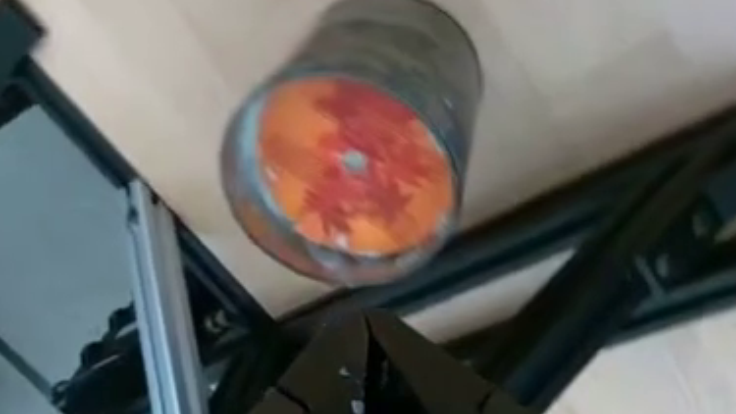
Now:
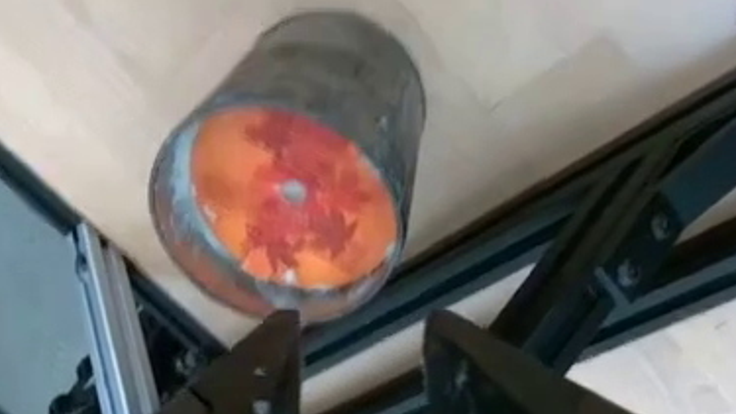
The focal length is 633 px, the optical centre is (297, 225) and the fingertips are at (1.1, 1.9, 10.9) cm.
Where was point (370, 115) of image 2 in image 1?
[437, 94]
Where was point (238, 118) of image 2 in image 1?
[310, 88]
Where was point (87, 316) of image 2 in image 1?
[134, 273]
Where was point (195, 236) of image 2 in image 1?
[254, 197]
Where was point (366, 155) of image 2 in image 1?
[431, 133]
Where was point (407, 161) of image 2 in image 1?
[466, 140]
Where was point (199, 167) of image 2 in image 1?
[266, 132]
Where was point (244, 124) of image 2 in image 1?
[315, 94]
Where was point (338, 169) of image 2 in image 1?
[400, 143]
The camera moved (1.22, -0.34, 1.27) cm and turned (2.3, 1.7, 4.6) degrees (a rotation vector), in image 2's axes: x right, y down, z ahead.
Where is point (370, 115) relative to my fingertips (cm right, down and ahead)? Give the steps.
In image 1: (437, 94)
Lens distortion: small
Without the rotation = (437, 94) rotated by (-2.3, -1.7, -4.6) degrees = (407, 111)
Disparity in x = 407 - 370 = 37 px
Pixels from centre = 407 - 297 = 110 px
Depth = (focal length · move right - pixels from centre · move ahead) / disparity = (633 · 1.22 - 110 · 1.27) / 37 = (772.26 - 139.7) / 37 = 632.56 / 37 = 17.1 cm
Right of the camera = (x - centre x) · depth / focal length = (370 - 297) · 17.1 / 633 = 2.0 cm
Down from the camera = (y - centre y) · depth / focal length = (115 - 225) · 17.1 / 633 = -3.0 cm
From the fingertips = (right, down, depth) - fingertips = (2.0, -3.0, 17.1) - (1.1, 1.9, 10.9) = (0.9, -4.9, 6.2) cm
Is that point where the fingertips would close? no
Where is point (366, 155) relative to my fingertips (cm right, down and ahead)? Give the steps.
In image 1: (431, 133)
Lens distortion: small
Without the rotation = (431, 133) rotated by (-2.3, -1.7, -4.6) degrees = (404, 150)
Disparity in x = 404 - 366 = 38 px
Pixels from centre = 404 - 297 = 107 px
Depth = (focal length · move right - pixels from centre · move ahead) / disparity = (633 · 1.22 - 107 · 1.27) / 38 = (772.26 - 135.89) / 38 = 636.37 / 38 = 16.7 cm
Right of the camera = (x - centre x) · depth / focal length = (366 - 297) · 16.7 / 633 = 1.8 cm
Down from the camera = (y - centre y) · depth / focal length = (155 - 225) · 16.7 / 633 = -1.8 cm
From the fingertips = (right, down, depth) - fingertips = (1.8, -1.8, 16.7) - (1.1, 1.9, 10.9) = (0.7, -3.7, 5.8) cm
Is that point where the fingertips would close? no
